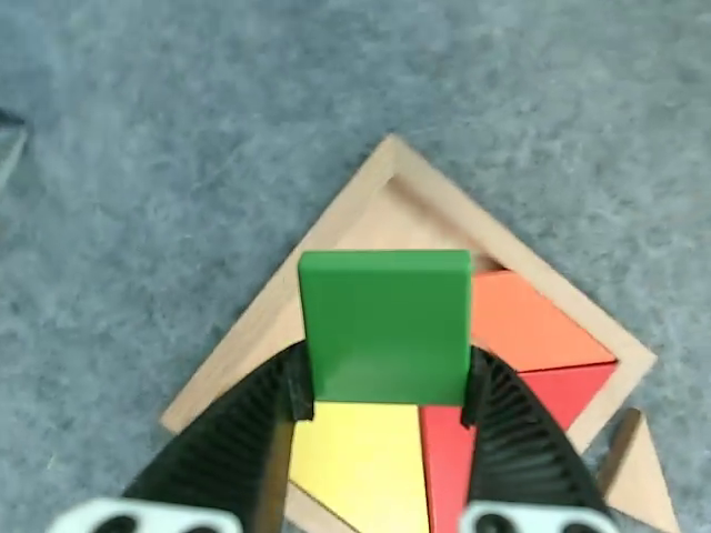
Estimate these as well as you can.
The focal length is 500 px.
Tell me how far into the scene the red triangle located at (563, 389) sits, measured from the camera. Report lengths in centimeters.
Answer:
17.1 centimeters.
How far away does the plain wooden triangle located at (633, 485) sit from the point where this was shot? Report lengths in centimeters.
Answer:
17.3 centimeters.
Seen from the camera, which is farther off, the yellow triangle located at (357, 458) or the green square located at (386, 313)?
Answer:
The yellow triangle.
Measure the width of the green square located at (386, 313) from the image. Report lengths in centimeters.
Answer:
3.5 centimeters.
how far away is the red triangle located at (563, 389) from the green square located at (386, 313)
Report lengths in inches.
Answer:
3.8 inches.
